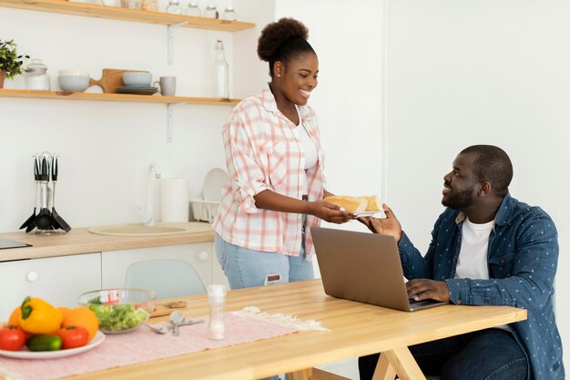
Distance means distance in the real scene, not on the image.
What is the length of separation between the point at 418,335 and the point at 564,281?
5.72ft

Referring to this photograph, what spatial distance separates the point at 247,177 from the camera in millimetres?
2840

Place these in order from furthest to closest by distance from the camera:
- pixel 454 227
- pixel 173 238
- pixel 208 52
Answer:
pixel 208 52 → pixel 173 238 → pixel 454 227

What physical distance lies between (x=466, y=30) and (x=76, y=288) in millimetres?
2239

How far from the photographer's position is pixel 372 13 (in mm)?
4328

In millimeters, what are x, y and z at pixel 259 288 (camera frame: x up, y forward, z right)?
(-320, 2582, -82)

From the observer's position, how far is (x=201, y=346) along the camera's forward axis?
1809 millimetres

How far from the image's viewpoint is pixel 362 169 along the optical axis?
14.3 ft

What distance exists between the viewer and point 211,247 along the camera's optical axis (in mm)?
3660

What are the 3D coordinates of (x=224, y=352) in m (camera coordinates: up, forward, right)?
(-0.36, 1.78, -0.14)

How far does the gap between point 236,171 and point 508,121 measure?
59.2 inches

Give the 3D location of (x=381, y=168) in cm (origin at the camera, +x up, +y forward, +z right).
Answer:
(12, 444, 54)

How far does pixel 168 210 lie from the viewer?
4.01m

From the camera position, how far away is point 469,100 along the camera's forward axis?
391 centimetres

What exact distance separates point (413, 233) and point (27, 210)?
1.97 meters

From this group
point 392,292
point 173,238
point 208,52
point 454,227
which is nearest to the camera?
point 392,292

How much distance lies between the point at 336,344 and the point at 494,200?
96 centimetres

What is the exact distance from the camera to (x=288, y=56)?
2965 mm

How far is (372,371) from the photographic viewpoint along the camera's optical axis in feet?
8.85

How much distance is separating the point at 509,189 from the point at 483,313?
1.57 meters

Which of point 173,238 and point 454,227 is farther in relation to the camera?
point 173,238
